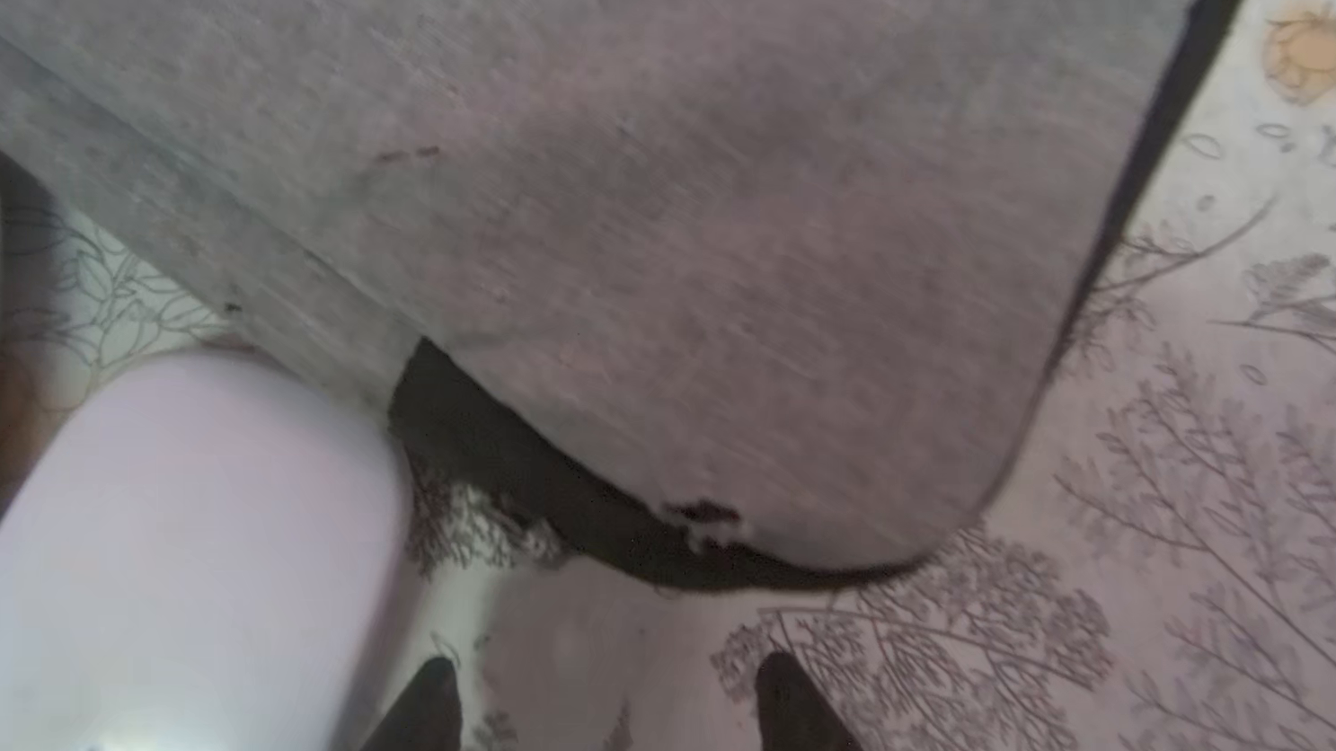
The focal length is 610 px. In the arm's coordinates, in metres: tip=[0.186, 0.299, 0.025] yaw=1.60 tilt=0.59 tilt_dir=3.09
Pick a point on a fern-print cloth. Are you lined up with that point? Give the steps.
Fern-print cloth: at (1158, 696)
Where the gripper would land: (605, 666)
Offset right in the image: about 0.108 m
Offset up in the image: about -0.007 m
Image right, in the arm's axes = (cos(yaw), sin(yaw)) = (cos(1.60), sin(1.60)) = (-0.029, 1.000)
Image up, in the arm's axes = (-sin(yaw), cos(yaw)) = (-1.000, -0.029)
Move = offset right * image right + offset up * image up = 0.108 * (-0.029, 1.000) + (-0.007) * (-1.000, -0.029) = (0.004, 0.108) m
New position = tip + move = (0.186, 0.299) + (0.004, 0.108) = (0.190, 0.407) m
Distance to move = sqrt(0.004^2 + 0.108^2) = 0.108 m
Lined up (within 0.02 m)? 0.108 >= 0.02, so no
